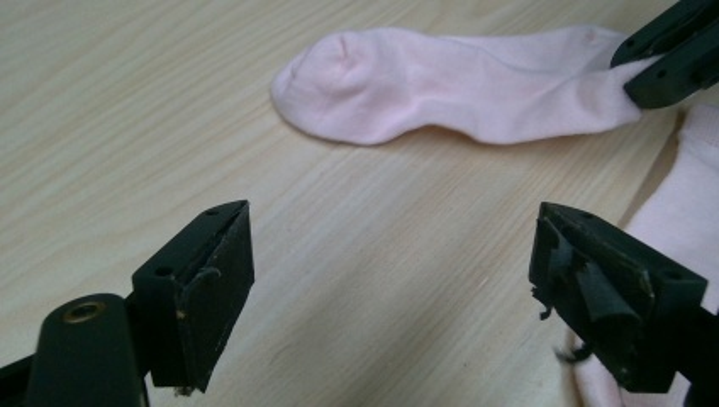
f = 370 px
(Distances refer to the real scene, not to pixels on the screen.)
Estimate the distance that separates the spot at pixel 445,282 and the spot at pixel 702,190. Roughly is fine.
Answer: 11 centimetres
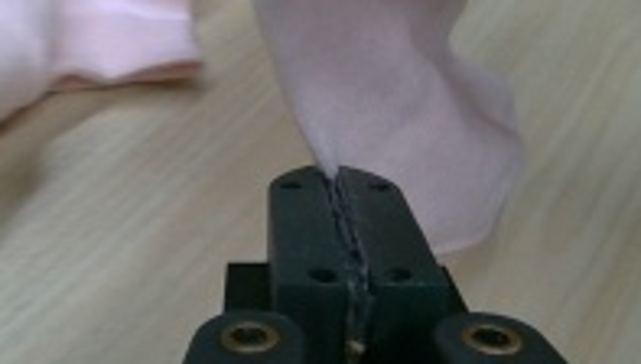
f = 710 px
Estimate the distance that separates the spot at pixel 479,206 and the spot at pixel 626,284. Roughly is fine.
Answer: 4 centimetres
